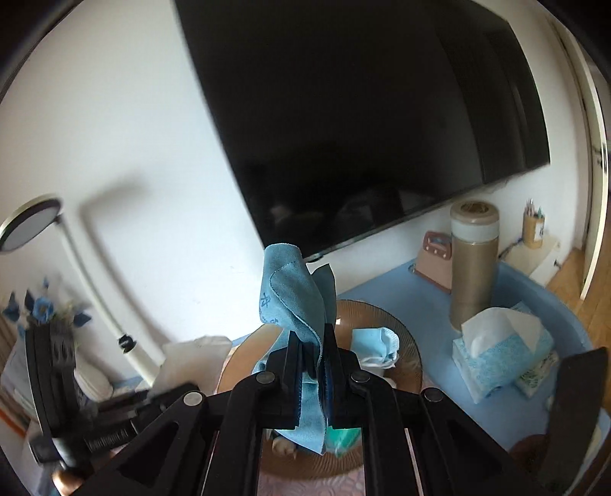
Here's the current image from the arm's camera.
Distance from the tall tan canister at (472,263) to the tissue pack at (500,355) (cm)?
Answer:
11.9 centimetres
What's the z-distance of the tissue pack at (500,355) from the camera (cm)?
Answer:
19.0 centimetres
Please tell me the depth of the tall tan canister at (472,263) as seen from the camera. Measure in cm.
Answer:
24.0 centimetres
